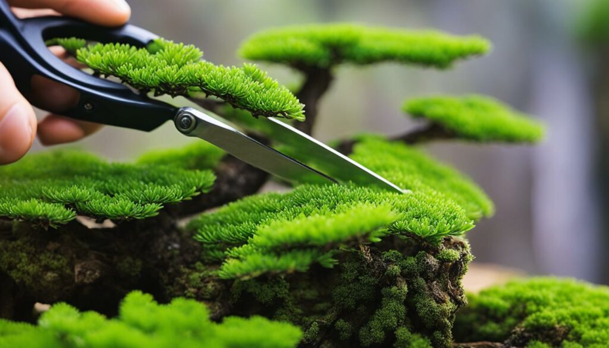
<question>Which is farther away in this picture, the metal scissor blade at (245, 146) or the point at (315, 58)?</question>
<answer>The point at (315, 58), by depth.</answer>
<question>Estimate the real-world distance between the blurred foliage at (358, 46) and the metal scissor blade at (245, 146).</question>
<answer>My estimate is 10.8 centimetres.</answer>
<question>What's the depth to the blurred foliage at (358, 46)?</question>
<answer>Roughly 36.8 centimetres.</answer>
<question>Camera-to-bonsai branch at (312, 95) range?</question>
<answer>It's 38.7 centimetres away.</answer>
